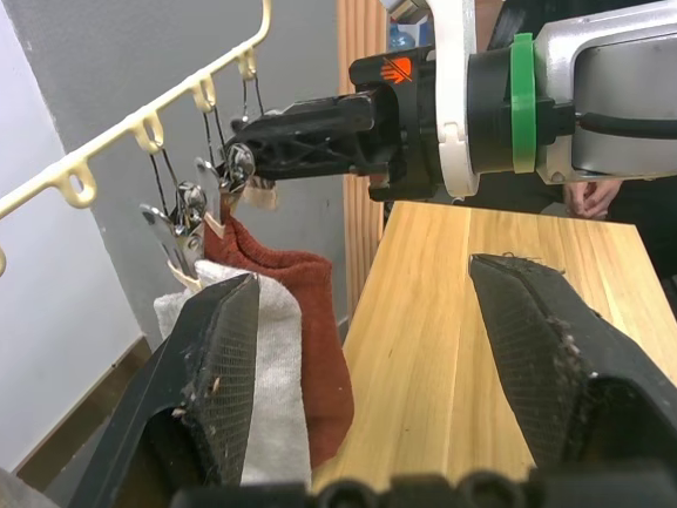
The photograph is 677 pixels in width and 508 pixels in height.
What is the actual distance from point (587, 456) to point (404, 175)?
14.1 cm

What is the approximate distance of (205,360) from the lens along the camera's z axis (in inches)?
2.74

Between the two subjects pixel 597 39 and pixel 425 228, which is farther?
pixel 425 228

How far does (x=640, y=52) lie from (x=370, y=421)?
284 millimetres

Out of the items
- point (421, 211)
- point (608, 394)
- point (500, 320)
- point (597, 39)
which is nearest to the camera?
point (608, 394)

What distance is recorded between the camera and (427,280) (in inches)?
19.16

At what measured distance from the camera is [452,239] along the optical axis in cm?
55.1

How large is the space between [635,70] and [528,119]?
0.034 metres

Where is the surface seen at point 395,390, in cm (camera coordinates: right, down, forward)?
(4.6, 10.8, 36.7)

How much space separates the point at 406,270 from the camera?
1.645 ft

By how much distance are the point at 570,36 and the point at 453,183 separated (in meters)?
0.062

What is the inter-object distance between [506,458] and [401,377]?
96mm

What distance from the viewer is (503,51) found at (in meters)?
0.169

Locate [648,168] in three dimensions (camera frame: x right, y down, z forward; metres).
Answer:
(0.110, -0.030, 0.163)

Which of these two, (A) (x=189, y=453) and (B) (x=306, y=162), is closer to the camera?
(A) (x=189, y=453)

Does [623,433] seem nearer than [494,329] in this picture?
Yes

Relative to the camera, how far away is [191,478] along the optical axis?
2.65 inches

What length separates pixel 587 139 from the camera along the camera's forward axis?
0.164 m

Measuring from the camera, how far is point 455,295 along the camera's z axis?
466 millimetres

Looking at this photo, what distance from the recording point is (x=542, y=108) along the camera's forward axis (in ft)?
0.523

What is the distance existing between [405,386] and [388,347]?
4.2 cm

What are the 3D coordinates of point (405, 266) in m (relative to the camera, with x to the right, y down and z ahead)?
(0.074, 0.014, 0.508)

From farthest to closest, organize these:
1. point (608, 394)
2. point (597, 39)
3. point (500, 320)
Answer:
point (597, 39)
point (500, 320)
point (608, 394)
